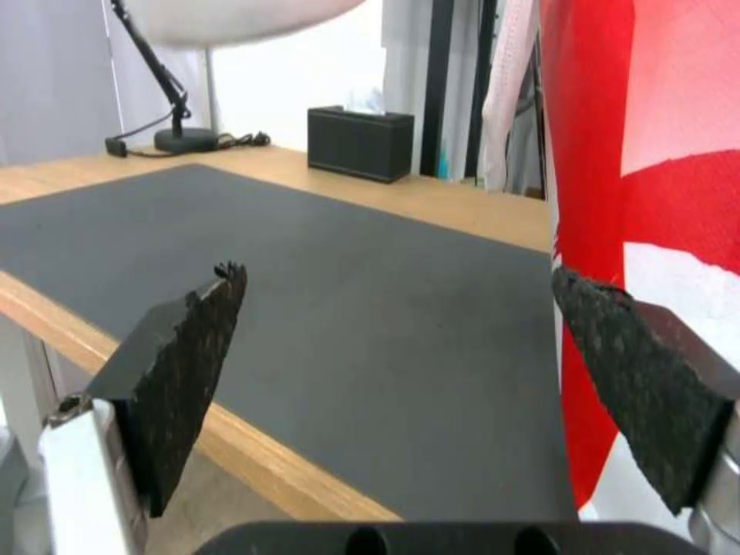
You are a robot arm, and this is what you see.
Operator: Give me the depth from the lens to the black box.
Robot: 29.8 inches
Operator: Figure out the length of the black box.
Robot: 8.8 inches
